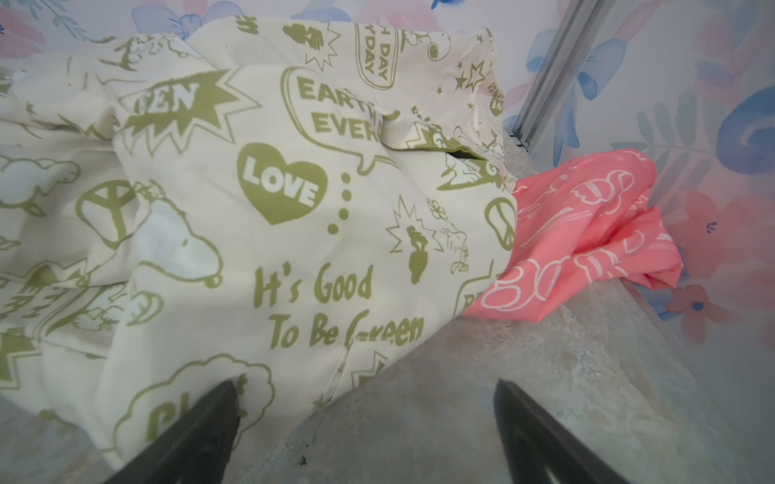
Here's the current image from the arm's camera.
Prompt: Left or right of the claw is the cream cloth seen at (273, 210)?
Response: Left.

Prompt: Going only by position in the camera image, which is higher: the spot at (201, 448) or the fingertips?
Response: The fingertips.

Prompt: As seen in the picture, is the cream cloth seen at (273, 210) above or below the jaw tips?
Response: Above.

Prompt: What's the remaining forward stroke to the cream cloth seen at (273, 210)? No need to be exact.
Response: 23 mm.

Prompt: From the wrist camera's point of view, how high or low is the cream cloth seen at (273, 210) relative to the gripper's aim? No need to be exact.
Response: 56 mm up.

